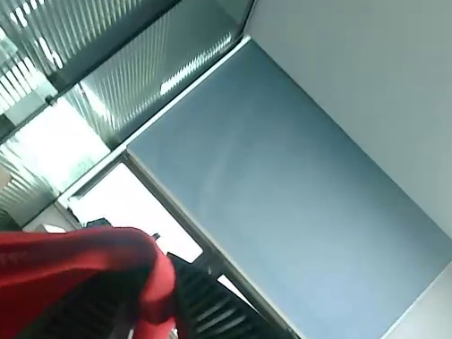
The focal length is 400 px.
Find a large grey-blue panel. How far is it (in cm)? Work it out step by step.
Position in the image: (281, 191)
Opposite edges: (186, 97), (402, 312)
Size in pixels = √((402 - 186)² + (312 - 97)²) = 305 px
Real size ≈ 161.4 cm
Distance from the camera = focal length × real size / size in pixels = 400 × 161.4 / 305 = 211.7 cm
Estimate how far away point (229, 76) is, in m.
2.139
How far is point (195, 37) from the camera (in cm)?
175.8
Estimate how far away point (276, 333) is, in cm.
9.3
